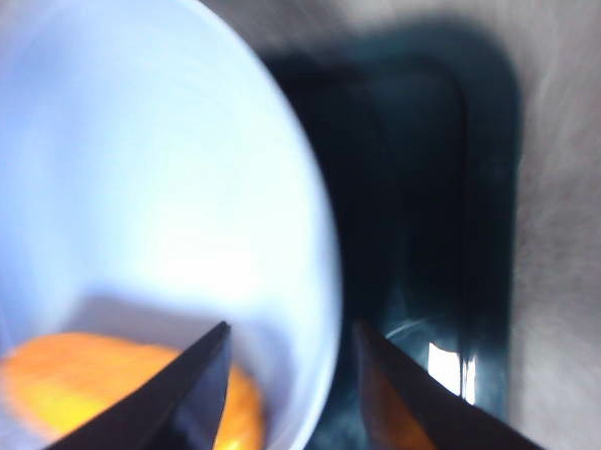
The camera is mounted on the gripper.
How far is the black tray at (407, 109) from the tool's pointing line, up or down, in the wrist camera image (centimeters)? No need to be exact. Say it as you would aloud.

up six centimetres

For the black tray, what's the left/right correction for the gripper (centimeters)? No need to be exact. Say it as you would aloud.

right three centimetres

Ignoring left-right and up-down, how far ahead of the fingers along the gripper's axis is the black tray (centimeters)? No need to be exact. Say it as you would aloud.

three centimetres

